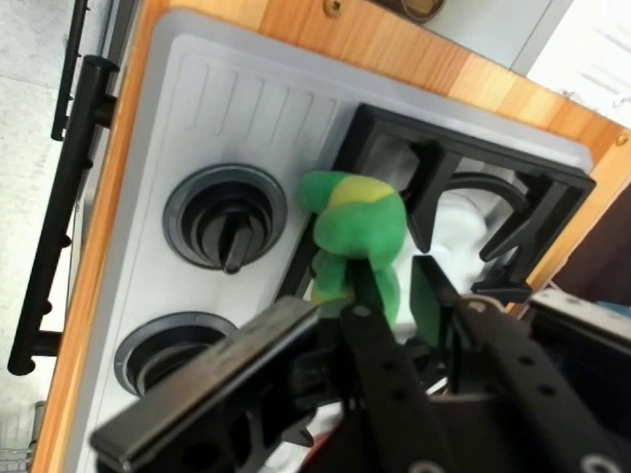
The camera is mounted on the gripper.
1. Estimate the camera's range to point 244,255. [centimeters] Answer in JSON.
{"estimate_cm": 18.4}
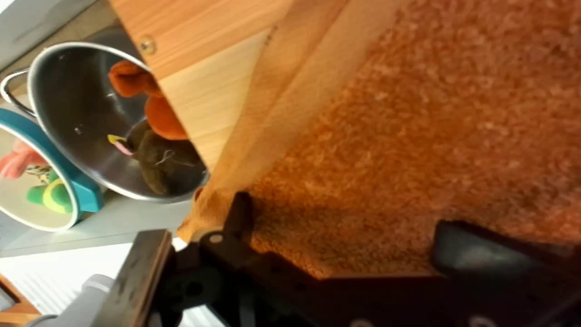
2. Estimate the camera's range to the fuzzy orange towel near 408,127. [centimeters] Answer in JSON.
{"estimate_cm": 11.3}
